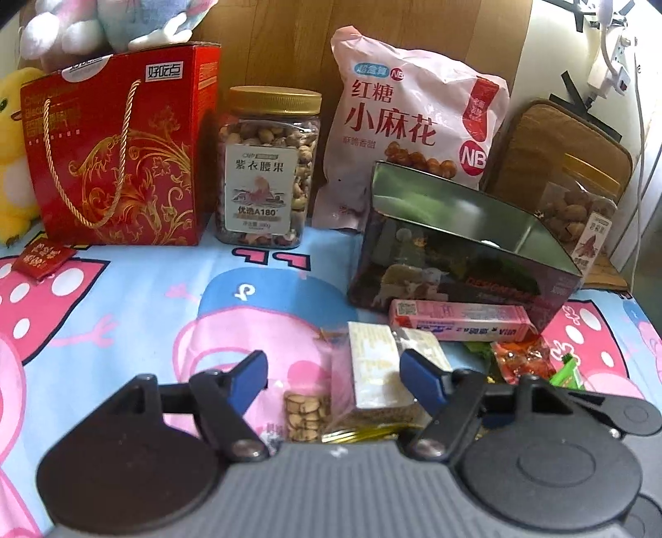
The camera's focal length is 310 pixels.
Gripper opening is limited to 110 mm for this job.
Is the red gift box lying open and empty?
No, it's closed and upright.
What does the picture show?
A two-fingered gripper faces packaged snacks, jars and an open tin on a table with a cartoon-print cover.
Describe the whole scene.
A table with a bright cartoon-print cover holds a red gift box with a gold rope handle, two gold-lidded jars, a large pink snack bag and an open dark tin. Smaller packets and a pink box lie near the tin, and plush toys sit at the left. A dark gripper with blue tips reaches in from the bottom of the view.
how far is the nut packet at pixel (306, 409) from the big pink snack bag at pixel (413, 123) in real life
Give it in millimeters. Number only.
286
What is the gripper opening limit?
110 mm
